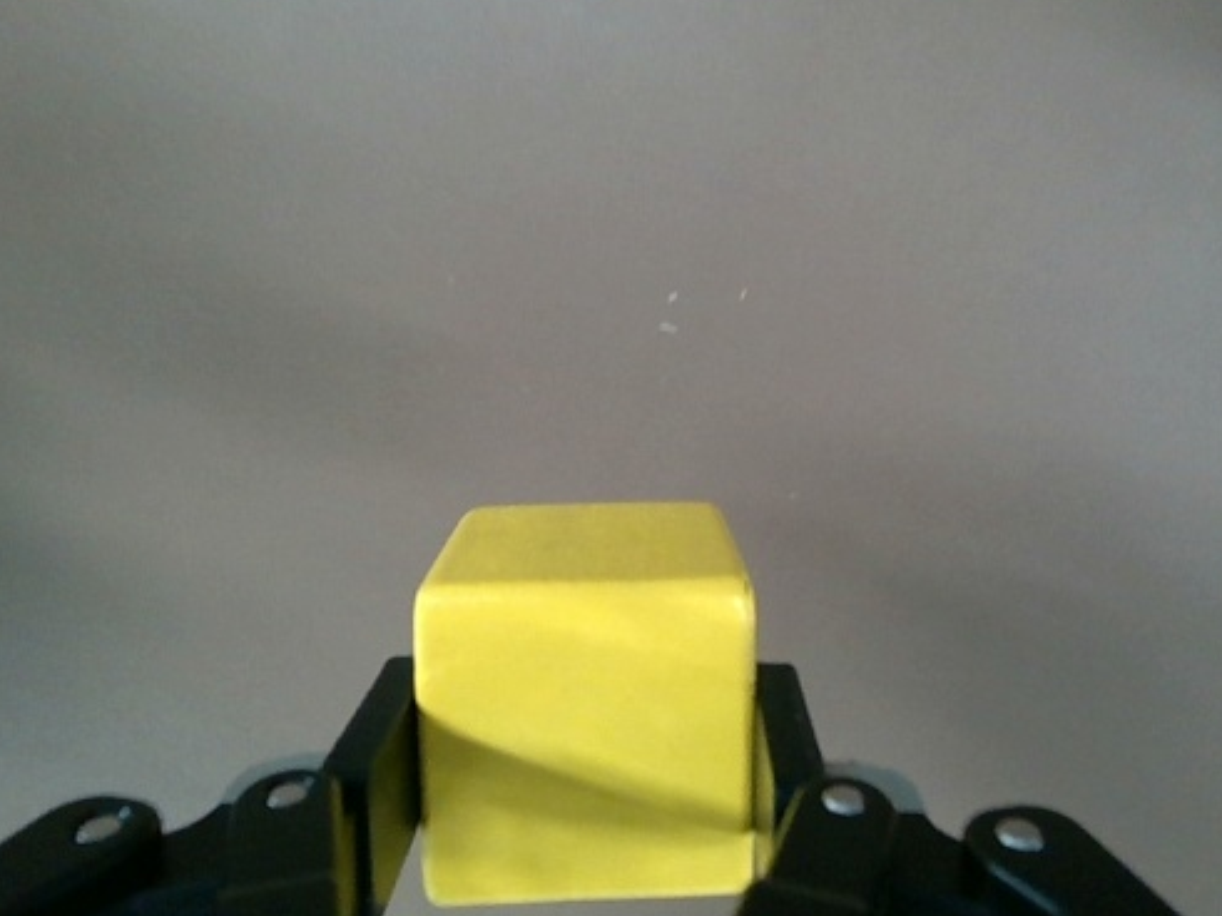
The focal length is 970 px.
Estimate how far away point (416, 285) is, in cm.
38.7
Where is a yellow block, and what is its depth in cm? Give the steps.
Position in the image: (586, 633)
Edges: (418, 707), (752, 695)
Size in the image = √((752 - 418)² + (707 - 695)²) = 334 px
Actual size ≈ 4.8 cm
Distance = focal length × actual size / size in the image = 970 × 4.8 / 334 = 13.9 cm
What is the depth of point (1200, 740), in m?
0.381
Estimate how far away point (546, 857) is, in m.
0.140
